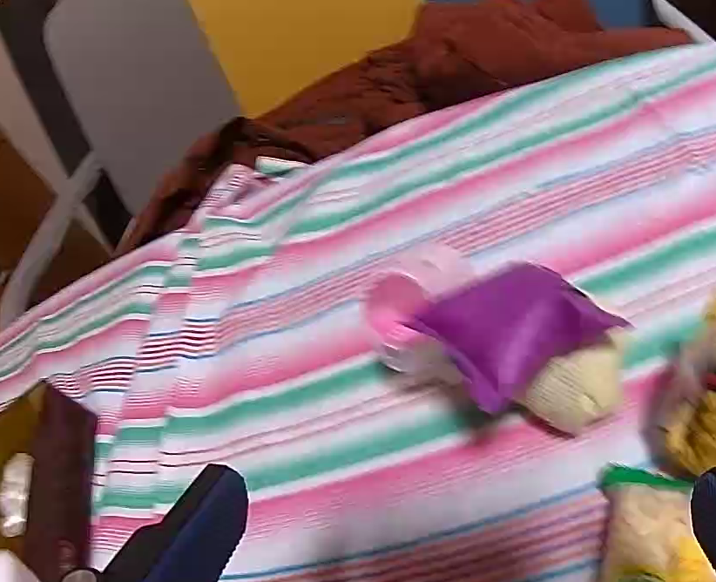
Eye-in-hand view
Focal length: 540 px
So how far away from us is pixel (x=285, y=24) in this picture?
Maybe 83.1 cm.

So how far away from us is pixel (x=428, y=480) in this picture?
Maybe 21.9 cm.

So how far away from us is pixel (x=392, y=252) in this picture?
Maybe 31.4 cm.

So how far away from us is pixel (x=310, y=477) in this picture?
Maybe 24.9 cm.

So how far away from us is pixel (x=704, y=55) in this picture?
Maybe 29.3 cm.

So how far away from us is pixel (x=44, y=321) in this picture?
Maybe 59.4 cm.

